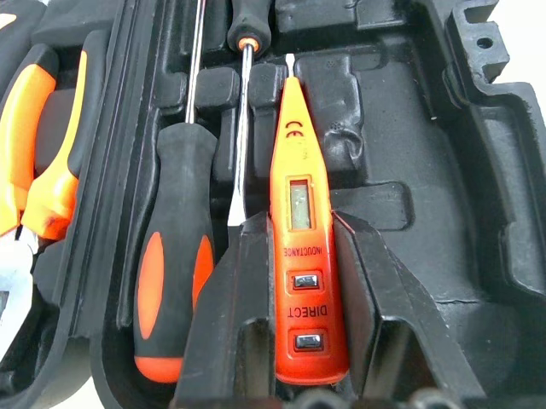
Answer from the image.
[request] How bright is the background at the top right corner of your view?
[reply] Very bright, nearly white
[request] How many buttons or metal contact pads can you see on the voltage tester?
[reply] Two
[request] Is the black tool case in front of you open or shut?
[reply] The tool case is open.
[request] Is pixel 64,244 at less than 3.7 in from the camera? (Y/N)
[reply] N
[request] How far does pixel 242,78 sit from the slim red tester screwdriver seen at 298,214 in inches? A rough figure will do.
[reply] around 3 in
